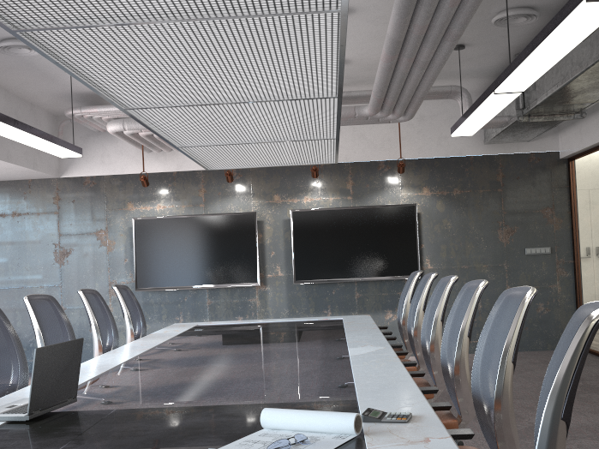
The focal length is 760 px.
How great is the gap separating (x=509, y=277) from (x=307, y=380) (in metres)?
6.66

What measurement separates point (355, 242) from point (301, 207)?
84 cm

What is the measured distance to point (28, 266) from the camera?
9.99 m

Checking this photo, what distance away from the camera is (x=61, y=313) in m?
5.46

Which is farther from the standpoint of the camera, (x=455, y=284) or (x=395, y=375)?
(x=455, y=284)

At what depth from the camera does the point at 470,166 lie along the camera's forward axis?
9.80 metres

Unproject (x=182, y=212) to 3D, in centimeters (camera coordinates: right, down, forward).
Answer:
(-152, -16, 993)

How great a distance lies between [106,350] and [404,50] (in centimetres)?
327

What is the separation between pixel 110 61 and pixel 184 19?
2.55ft

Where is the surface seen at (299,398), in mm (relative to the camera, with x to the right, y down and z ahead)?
(0, 720, 3125)

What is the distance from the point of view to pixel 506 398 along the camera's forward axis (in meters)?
2.89

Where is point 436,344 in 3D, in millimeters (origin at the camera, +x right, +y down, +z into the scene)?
(865, 755, 4782)

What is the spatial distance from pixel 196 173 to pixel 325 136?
13.1ft

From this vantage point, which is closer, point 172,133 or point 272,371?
point 272,371

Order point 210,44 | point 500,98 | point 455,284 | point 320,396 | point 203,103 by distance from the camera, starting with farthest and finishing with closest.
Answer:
point 455,284
point 500,98
point 203,103
point 210,44
point 320,396

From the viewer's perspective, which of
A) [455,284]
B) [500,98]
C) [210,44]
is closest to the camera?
[210,44]

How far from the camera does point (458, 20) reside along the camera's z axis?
4.95 meters

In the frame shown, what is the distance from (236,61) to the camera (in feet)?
12.4

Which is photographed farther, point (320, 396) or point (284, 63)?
point (284, 63)

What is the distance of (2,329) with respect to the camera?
14.1ft

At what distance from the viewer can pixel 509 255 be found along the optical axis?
9730 mm

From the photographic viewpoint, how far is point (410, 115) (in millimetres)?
8160

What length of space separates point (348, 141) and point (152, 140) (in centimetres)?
254
